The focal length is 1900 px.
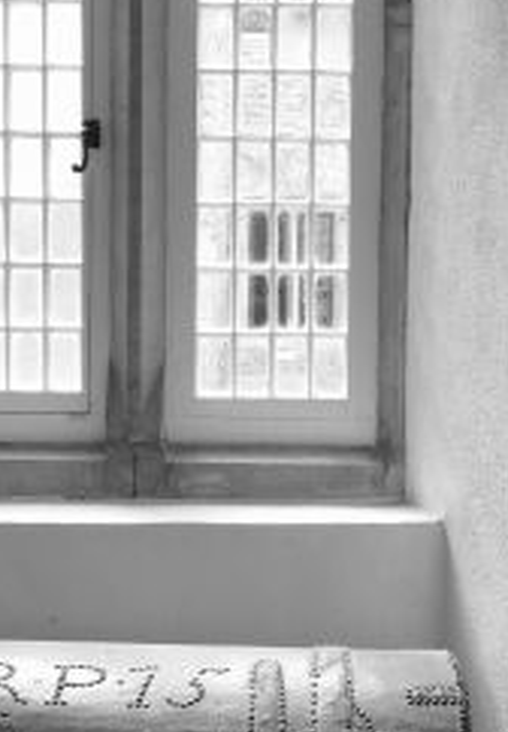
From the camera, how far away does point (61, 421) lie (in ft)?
16.2

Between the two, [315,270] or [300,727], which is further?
[315,270]

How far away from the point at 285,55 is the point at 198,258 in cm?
56

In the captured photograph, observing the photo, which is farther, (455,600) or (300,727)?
(455,600)

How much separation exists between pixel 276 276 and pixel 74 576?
96cm

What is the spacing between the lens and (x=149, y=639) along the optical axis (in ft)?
14.9

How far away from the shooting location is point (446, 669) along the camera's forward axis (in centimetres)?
384

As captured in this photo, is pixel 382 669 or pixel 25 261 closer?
pixel 382 669

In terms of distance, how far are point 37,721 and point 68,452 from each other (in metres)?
1.38

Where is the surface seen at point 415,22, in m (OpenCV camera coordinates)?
(0.40, -0.86, 4.81)

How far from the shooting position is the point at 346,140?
4878 mm

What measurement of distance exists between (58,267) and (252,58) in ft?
2.39

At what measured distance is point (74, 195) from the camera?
16.0 ft

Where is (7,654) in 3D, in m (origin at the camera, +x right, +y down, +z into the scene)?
(-0.51, 0.60, 3.88)

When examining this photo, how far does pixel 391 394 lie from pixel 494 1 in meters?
1.10

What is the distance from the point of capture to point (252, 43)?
191 inches

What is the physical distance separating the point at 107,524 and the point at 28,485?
0.41m

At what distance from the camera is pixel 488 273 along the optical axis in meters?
4.34

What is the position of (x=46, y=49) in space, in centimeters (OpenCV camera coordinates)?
(-53, -81, 485)

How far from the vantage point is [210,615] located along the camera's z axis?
4564mm

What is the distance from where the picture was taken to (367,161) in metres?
4.86
